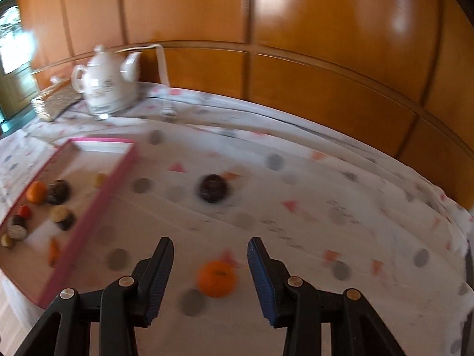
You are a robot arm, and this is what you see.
- the small orange span across (centimetres): 3.9
- line length the small orange at (217, 278) to the tray at (101, 195) (centimetres): 19.0
